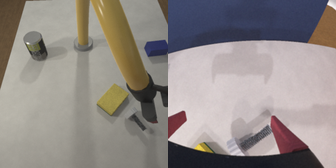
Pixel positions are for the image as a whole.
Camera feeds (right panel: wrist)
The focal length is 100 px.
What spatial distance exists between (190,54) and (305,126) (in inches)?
14.50

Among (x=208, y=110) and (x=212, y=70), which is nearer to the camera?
(x=208, y=110)

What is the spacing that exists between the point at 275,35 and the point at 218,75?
39.3cm

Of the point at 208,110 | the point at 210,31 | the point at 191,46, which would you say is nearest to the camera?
the point at 208,110

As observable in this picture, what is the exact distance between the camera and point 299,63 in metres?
0.244

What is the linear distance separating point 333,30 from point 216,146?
2859mm

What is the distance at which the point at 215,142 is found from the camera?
0.167 metres

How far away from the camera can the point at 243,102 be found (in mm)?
202

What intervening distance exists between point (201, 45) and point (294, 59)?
0.488m

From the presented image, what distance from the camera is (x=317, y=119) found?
18.6cm

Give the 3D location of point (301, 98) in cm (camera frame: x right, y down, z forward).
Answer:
(11.3, 3.3, 20.7)

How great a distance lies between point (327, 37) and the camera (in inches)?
55.31

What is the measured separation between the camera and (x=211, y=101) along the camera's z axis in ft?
0.662

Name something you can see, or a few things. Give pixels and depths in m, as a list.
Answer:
- bolt (247, 142): 0.145 m

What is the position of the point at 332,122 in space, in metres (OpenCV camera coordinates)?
(0.206, 0.097, 0.181)

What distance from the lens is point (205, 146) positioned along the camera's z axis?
15.1 centimetres

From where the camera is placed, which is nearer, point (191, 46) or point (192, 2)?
point (192, 2)

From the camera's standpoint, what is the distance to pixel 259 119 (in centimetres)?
18.9
